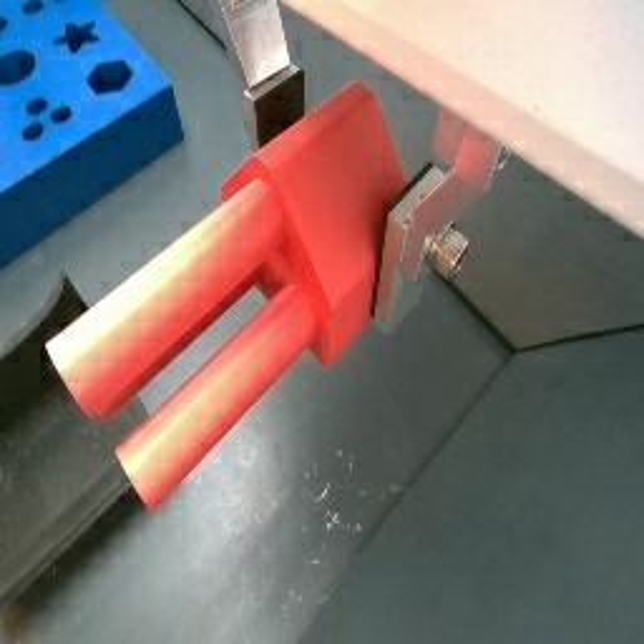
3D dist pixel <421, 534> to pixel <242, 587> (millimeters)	119
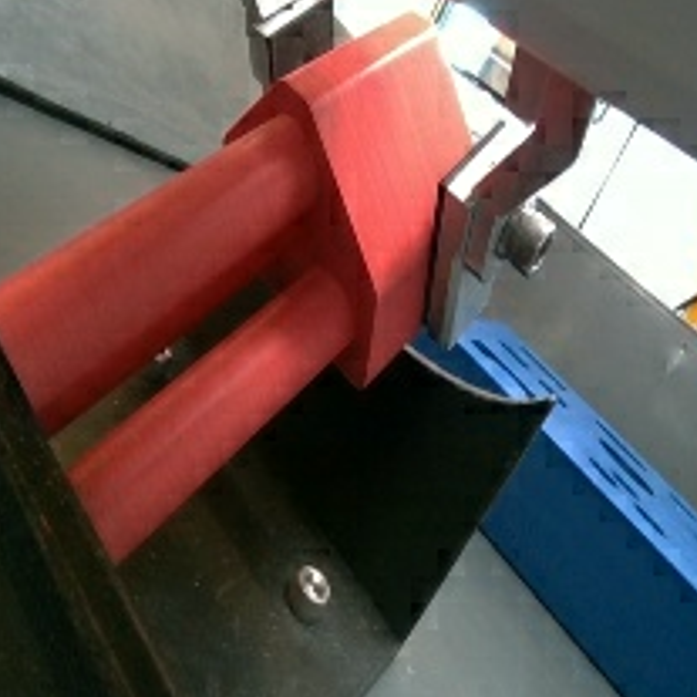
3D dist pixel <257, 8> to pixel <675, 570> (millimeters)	234
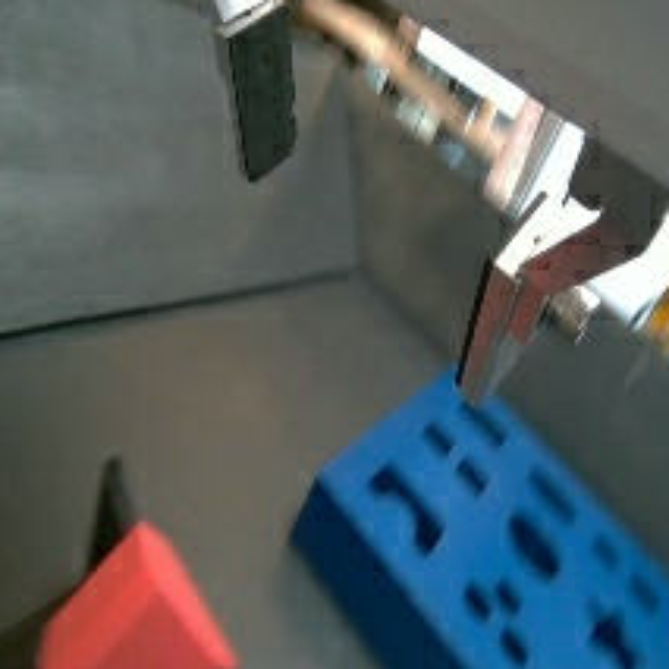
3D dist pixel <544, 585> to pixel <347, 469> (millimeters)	150
